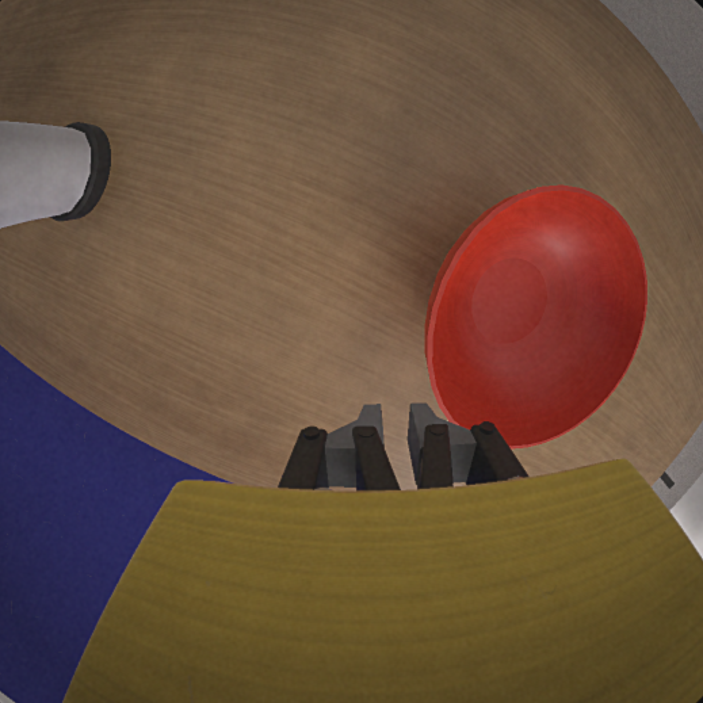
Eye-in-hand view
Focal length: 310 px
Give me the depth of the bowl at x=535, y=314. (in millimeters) 227 mm
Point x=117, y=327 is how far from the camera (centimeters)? 22.9 cm
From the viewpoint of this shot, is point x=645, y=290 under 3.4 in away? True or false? False
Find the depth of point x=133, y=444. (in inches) 18.3 in
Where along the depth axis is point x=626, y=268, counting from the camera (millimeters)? 155 mm
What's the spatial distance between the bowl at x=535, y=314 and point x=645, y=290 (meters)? 0.099 m
